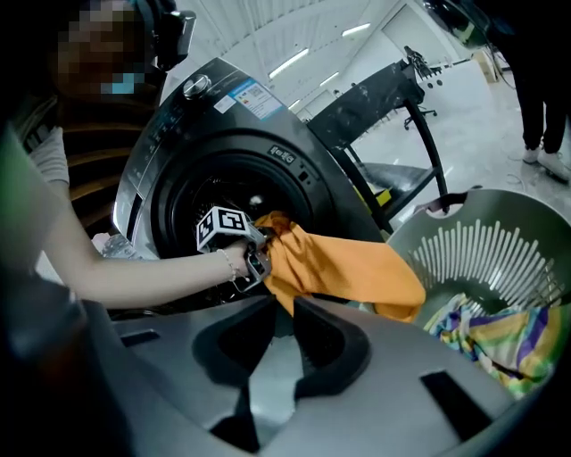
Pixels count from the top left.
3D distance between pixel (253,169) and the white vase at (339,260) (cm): Not found
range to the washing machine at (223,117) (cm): 21.1
